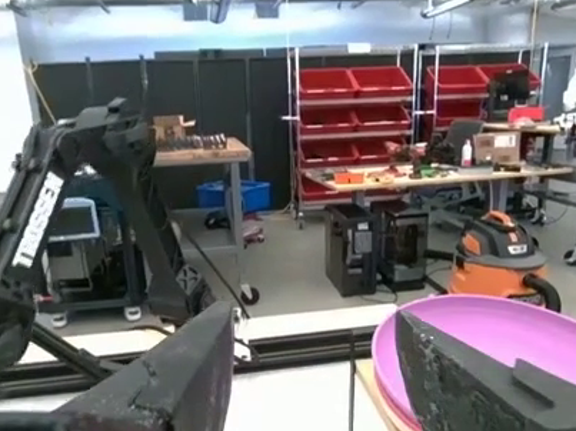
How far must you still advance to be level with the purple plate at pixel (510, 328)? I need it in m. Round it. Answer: Approx. 0.28 m.
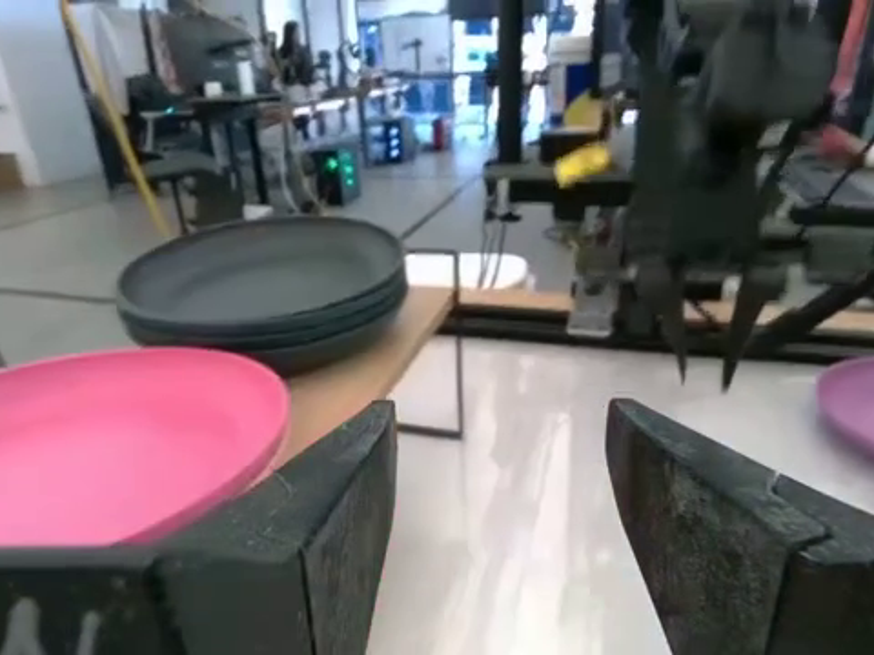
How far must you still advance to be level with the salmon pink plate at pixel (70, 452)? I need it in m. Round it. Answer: Approx. 0.16 m.
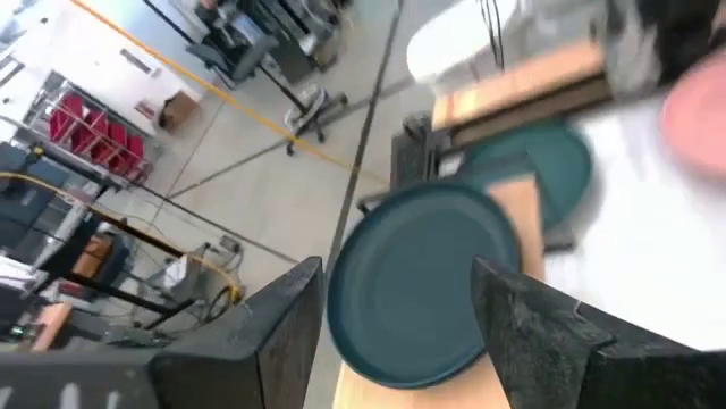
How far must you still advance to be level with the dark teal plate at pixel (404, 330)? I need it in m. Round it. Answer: Approx. 0.15 m.
